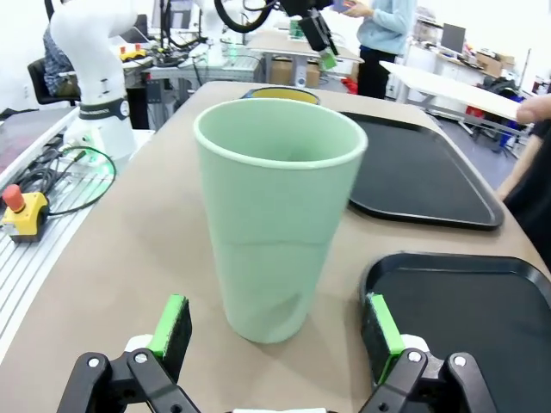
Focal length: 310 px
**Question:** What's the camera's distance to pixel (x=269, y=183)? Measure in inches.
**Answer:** Close to 4.9 in.

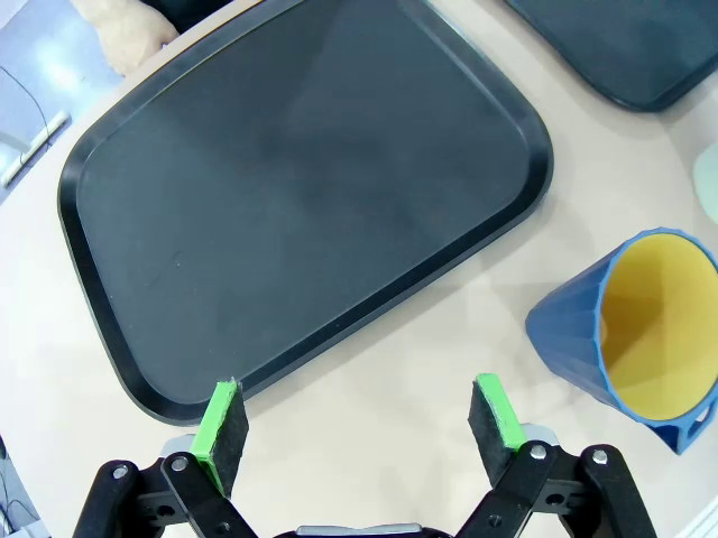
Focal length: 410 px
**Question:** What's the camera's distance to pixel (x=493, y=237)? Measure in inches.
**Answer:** Close to 9.2 in.

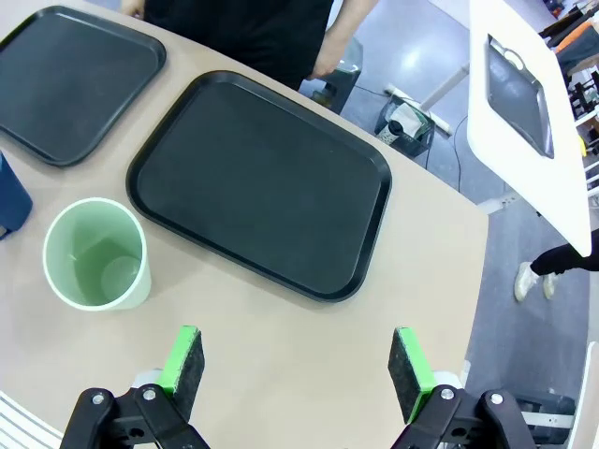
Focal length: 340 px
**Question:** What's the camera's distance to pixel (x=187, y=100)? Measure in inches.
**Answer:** Close to 17.9 in.

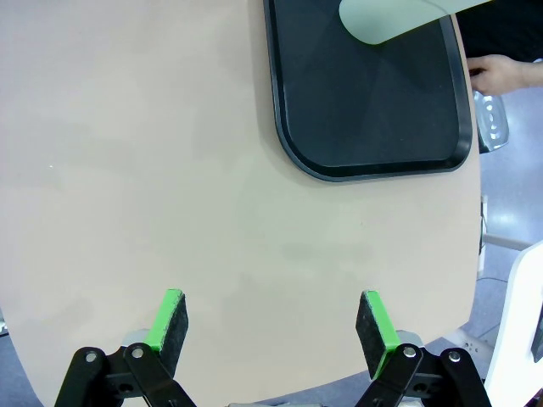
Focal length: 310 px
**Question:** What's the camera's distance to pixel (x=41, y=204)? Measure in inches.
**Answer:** Close to 9.0 in.

